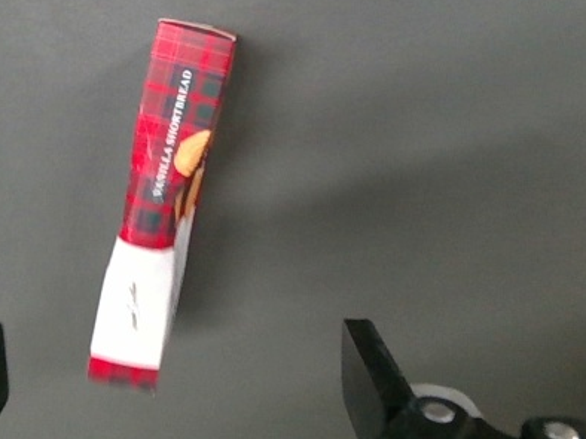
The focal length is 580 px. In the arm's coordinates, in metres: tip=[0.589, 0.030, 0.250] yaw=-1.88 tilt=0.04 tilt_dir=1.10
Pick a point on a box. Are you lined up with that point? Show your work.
Box: at (173, 185)
Going straight down, the gripper lands at: (200, 185)
Gap right in the picture ≈ -0.013 m
Gap up in the picture ≈ 0.005 m
Picture right, in the arm's axes = (cos(yaw), sin(yaw)) = (cos(-1.88), sin(-1.88)) = (-0.304, -0.953)
Picture up, in the arm's axes = (-sin(yaw), cos(yaw)) = (0.953, -0.304)
Move = gap right × picture right + gap up × picture up = -0.013 × (-0.304, -0.953) + 0.005 × (0.953, -0.304) = (0.009, 0.011) m
Target = tip + move = (0.589, 0.030) + (0.009, 0.011) = (0.598, 0.041) m
Distance to move = √(0.009² + 0.011²) = 0.014 m
Lined up (within 0.02 m)? 0.014 < 0.02, so yes
